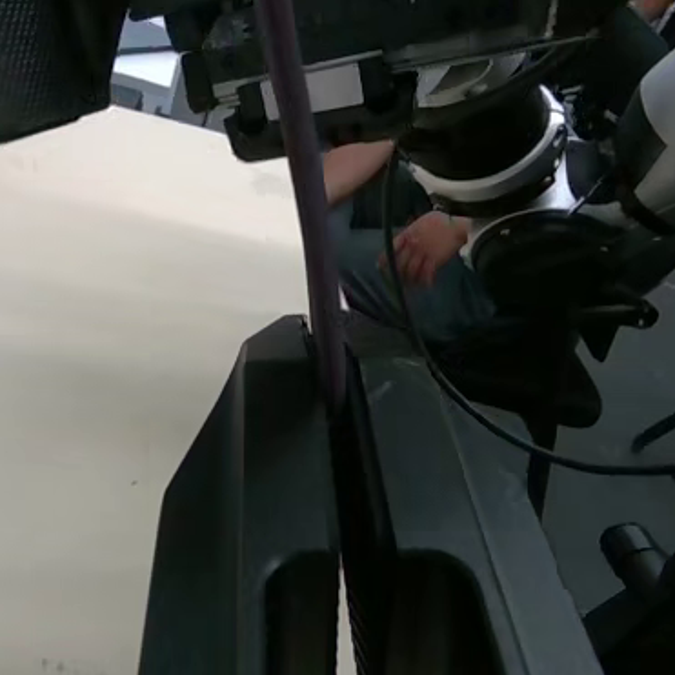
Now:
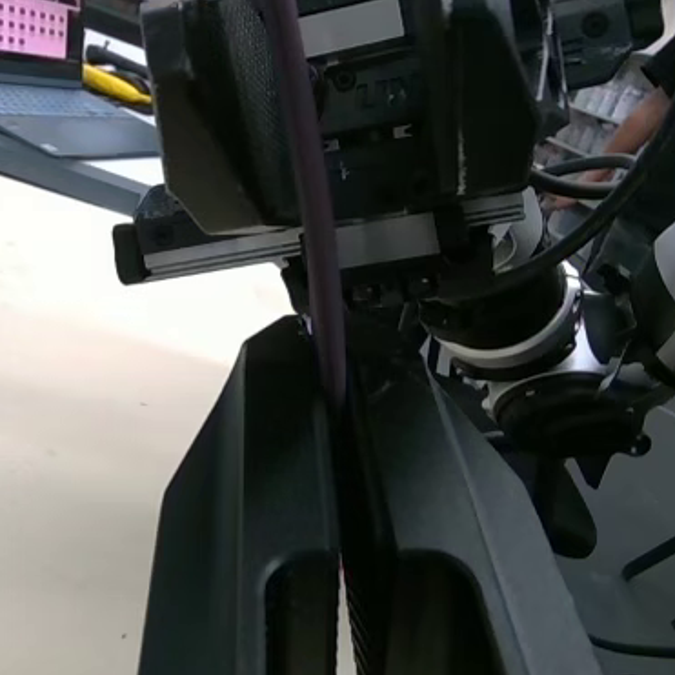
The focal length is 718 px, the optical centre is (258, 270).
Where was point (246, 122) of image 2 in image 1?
moved
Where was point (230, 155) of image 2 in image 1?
moved
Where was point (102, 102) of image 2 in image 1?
out of view
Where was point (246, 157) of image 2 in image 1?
moved
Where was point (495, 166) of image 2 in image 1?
moved
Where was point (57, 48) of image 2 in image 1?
out of view
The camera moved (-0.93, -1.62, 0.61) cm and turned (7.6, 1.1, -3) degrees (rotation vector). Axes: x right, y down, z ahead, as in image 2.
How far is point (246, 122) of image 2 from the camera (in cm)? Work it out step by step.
In image 1: it moved, so can't triangulate
Estimated depth ≈ 7.5 cm
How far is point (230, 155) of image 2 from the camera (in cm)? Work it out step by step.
In image 1: it moved, so can't triangulate
Estimated depth ≈ 7.6 cm
